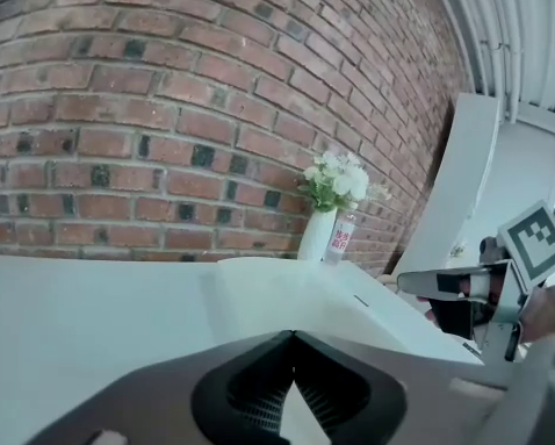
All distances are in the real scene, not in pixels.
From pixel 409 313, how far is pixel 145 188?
752 mm

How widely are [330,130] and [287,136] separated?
0.448ft

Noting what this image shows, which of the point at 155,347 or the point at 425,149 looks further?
the point at 425,149

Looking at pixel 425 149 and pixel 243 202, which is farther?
pixel 425 149

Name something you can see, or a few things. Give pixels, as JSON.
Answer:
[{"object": "cream board", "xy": [275, 284]}]

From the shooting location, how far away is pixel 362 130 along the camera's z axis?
50.0cm

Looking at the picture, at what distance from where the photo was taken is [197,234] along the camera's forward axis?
1.264 ft

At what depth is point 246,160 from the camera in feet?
1.256

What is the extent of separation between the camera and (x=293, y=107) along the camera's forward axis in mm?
381

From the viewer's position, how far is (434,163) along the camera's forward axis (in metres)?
0.859

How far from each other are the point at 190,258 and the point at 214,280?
3.60 inches

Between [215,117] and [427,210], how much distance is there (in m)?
1.127

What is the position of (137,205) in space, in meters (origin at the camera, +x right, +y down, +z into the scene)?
(-0.275, -0.042, 0.305)

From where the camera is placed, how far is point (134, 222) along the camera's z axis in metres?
0.311

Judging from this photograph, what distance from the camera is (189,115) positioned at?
11.75 inches

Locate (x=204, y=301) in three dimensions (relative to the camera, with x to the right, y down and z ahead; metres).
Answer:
(-0.135, 0.140, 0.290)

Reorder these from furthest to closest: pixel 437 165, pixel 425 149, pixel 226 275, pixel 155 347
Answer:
pixel 437 165 → pixel 425 149 → pixel 226 275 → pixel 155 347

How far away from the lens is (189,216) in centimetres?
36.5
